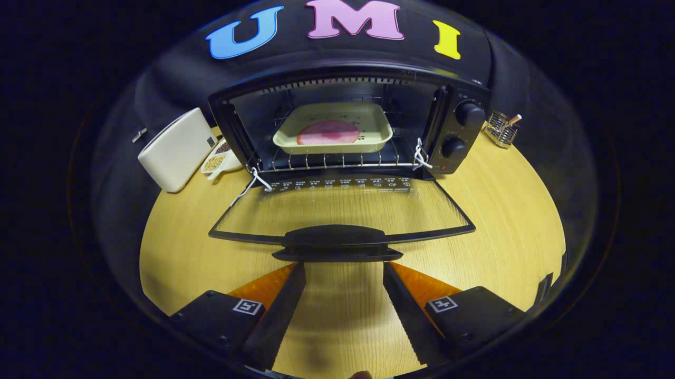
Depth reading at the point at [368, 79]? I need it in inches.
5.2

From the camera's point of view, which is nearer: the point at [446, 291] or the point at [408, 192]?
point at [446, 291]

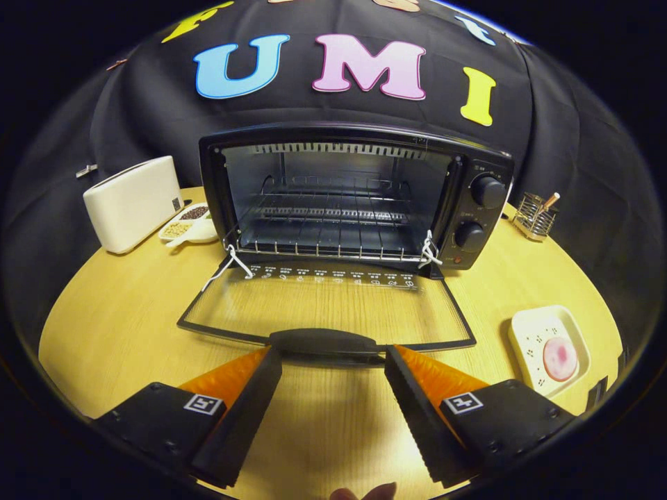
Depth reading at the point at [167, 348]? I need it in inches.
7.6

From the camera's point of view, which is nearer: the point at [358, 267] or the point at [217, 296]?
point at [217, 296]

